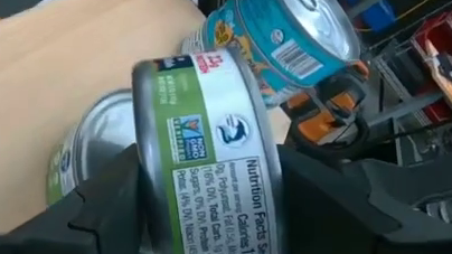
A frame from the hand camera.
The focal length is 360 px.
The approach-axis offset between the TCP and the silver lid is 0.026 m.
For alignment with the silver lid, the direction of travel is left.
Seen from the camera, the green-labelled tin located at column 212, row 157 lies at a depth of 0.086 m.
